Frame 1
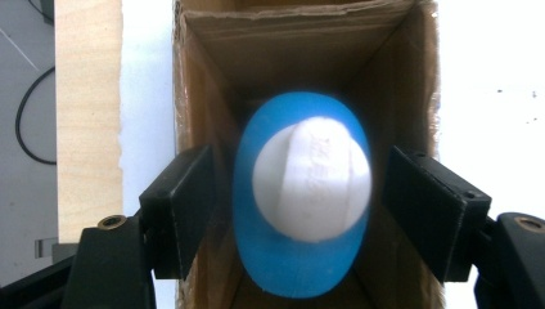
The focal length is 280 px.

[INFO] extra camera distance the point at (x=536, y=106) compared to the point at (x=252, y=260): 15.5 centimeters.
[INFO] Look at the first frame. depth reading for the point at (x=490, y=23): 26.3 centimeters.
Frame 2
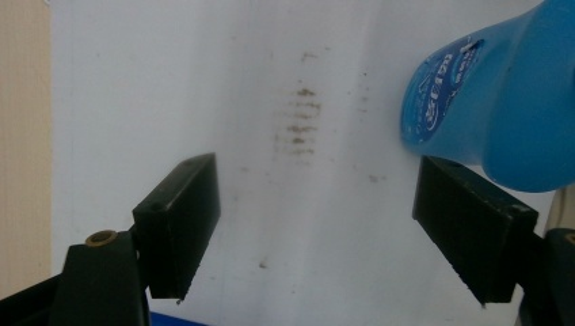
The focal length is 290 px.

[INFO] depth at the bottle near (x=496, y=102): 12.0 centimeters.
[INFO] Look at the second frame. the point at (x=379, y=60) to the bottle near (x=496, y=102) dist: 15.6 centimeters.
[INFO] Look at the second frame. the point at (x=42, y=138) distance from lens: 33.4 centimeters.
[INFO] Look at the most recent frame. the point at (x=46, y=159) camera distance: 33.7 centimeters.
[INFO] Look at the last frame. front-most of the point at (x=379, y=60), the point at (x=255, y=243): The point at (x=379, y=60).
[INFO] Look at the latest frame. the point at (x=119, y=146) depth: 30.2 centimeters.
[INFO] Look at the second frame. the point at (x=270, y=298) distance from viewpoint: 30.8 centimeters.
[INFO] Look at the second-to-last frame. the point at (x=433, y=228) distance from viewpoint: 7.3 centimeters.
